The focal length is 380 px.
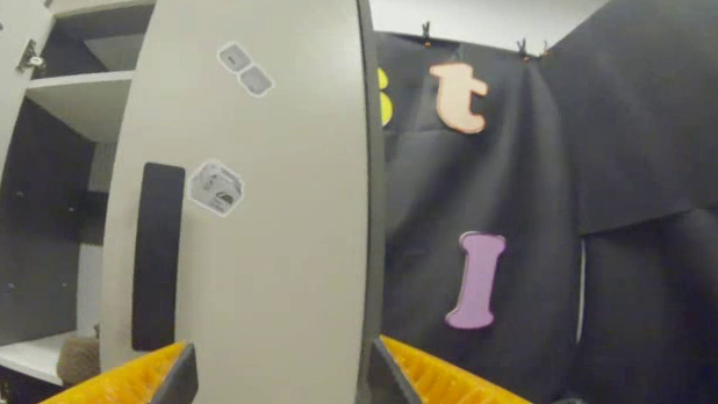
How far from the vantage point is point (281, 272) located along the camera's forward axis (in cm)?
33.5

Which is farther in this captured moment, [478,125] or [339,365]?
[478,125]

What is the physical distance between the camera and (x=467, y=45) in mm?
1081

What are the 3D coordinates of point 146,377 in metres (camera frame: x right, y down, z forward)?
(-0.071, 0.072, 0.101)

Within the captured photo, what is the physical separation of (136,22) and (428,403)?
0.64m

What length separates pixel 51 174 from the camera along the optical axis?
45.7cm

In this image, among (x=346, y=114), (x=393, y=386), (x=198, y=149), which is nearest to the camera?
(x=393, y=386)

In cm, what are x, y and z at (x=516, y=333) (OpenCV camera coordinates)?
(44.4, 39.1, 88.4)

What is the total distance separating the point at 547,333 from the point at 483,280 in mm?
282

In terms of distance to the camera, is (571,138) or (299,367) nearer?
(299,367)

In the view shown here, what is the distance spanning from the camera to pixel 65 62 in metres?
0.43

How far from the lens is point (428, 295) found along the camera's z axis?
89.5cm

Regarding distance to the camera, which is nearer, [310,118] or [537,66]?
[310,118]

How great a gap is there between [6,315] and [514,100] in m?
1.32

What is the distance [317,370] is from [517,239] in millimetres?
768

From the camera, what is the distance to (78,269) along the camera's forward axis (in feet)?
1.80

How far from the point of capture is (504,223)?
0.94 meters

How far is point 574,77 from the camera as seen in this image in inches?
36.56

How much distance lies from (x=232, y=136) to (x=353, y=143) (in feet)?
0.42

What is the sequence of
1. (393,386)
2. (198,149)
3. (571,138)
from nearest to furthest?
(393,386) → (198,149) → (571,138)

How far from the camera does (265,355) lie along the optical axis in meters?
0.31

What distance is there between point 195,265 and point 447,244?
0.73 m

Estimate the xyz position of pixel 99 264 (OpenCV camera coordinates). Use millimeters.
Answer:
(-479, 138, 562)
